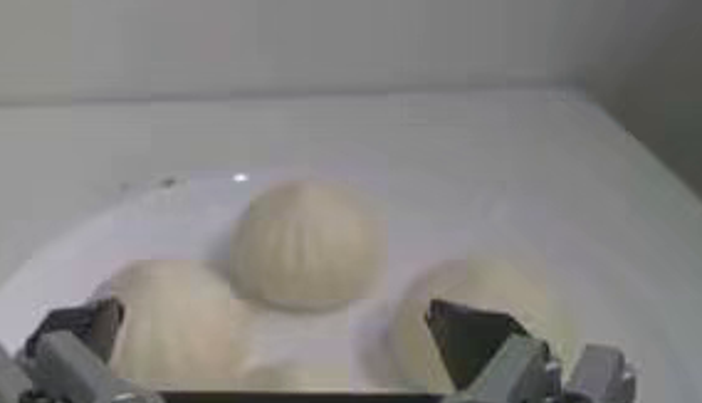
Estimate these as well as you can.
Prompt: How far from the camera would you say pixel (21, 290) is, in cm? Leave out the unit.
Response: 39.1

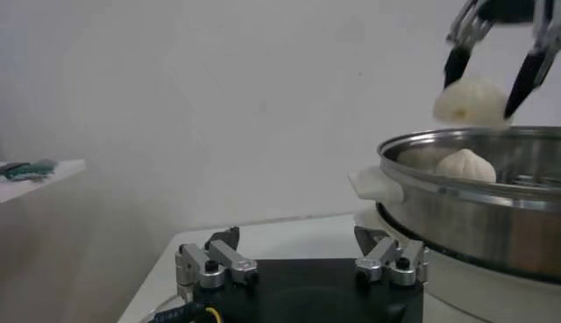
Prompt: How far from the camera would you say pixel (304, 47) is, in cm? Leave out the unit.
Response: 60.5

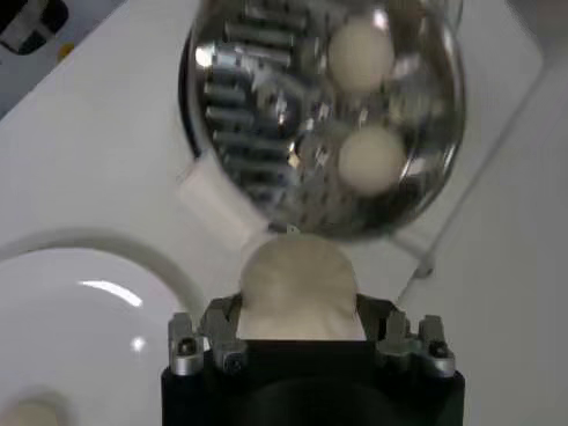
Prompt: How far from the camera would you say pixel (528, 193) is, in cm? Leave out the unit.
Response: 58.7

